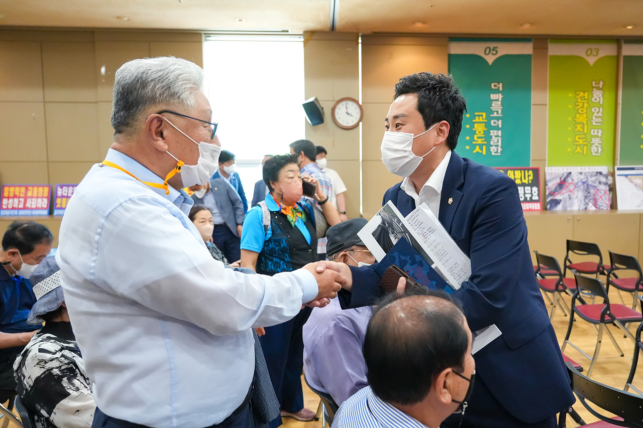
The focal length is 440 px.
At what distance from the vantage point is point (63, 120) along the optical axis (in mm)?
6227

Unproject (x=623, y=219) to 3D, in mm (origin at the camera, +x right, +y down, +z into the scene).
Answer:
(4305, 79, 6309)

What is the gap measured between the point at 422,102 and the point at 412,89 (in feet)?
0.17

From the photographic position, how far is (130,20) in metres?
5.64

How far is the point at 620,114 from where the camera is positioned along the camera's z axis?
6.62m

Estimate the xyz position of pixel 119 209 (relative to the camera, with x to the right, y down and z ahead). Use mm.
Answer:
(-388, -9, 848)

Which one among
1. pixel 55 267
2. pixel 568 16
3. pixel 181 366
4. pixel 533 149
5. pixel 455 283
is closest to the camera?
pixel 181 366

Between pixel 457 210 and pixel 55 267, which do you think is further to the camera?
pixel 55 267

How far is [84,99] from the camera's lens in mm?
6227

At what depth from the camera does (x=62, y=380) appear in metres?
1.47

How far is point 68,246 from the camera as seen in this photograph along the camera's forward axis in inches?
35.5

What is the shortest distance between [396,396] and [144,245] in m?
0.60

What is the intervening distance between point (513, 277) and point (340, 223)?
0.89 meters

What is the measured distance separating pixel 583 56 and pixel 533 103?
1.06 meters

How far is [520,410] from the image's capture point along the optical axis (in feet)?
3.80

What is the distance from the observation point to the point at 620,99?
662cm

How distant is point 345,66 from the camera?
6145mm

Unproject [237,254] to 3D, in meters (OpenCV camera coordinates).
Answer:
(-0.93, 0.45, 4.90)

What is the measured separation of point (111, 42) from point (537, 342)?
659cm

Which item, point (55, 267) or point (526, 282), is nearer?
point (526, 282)

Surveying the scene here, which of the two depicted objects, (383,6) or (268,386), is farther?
(383,6)

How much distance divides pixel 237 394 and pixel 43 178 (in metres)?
6.52

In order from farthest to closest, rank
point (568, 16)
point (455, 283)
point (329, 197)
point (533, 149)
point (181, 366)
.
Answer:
point (533, 149)
point (568, 16)
point (329, 197)
point (455, 283)
point (181, 366)
